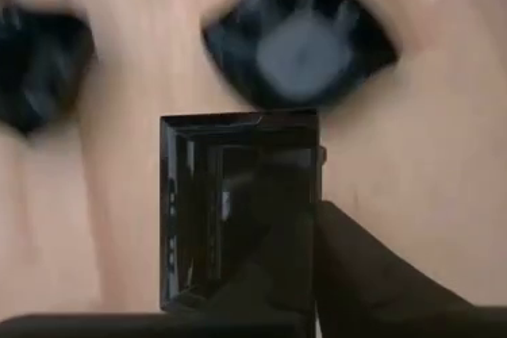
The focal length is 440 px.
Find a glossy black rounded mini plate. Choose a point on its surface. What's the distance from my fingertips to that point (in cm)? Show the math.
Where the fingertips would meet: pixel (312, 220), depth ≈ 10.9 cm
Glossy black rounded mini plate: pixel (298, 42), depth ≈ 23.2 cm
Forward = object depth - fingertip depth = 23.2 - 10.9 = 12.3 cm
Right of the fingertips ≈ 0.5 cm
Down from the fingertips ≈ -7.3 cm
Distance = √(forward² + right² + down²) = √(12.3² + 0.5² + (-7.3)²) = 14.3 cm
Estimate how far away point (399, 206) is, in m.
0.220
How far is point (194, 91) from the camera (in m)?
0.269
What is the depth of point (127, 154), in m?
0.273
